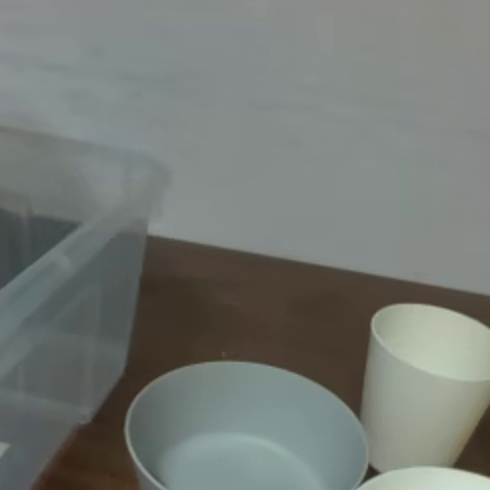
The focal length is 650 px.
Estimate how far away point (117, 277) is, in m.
0.342
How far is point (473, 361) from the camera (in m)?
0.374
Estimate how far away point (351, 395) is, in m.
0.444
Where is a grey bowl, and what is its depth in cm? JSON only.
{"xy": [245, 439], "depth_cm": 38.0}
